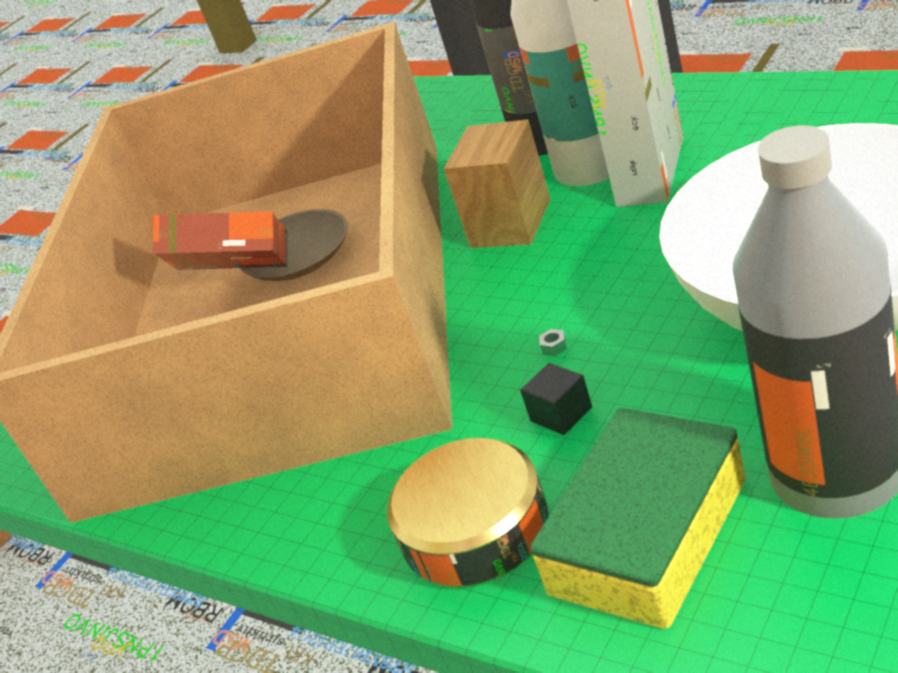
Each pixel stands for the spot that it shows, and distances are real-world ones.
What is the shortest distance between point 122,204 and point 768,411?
23.55 inches

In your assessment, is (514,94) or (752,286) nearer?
(752,286)

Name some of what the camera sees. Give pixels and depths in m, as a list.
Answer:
- bottle (818,335): 0.526 m
- nut (553,342): 0.761 m

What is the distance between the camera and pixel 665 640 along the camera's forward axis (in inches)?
22.37

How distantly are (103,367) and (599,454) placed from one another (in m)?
0.296

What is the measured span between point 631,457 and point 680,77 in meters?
0.499

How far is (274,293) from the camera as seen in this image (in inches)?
36.21

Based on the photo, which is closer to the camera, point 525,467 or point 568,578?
point 568,578

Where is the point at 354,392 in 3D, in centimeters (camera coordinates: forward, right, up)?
(71.5, -5.7, -3.4)

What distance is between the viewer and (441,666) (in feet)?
2.038

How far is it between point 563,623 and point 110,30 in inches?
154.70

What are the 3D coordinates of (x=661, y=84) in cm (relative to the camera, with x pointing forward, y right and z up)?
(86.7, 15.6, 18.5)

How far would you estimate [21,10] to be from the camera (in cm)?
465.1

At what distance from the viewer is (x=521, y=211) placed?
857 mm

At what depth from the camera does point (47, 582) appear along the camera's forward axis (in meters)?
1.911

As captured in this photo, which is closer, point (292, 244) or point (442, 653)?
point (442, 653)

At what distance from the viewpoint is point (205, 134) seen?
1.018 metres

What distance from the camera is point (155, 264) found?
3.317 feet
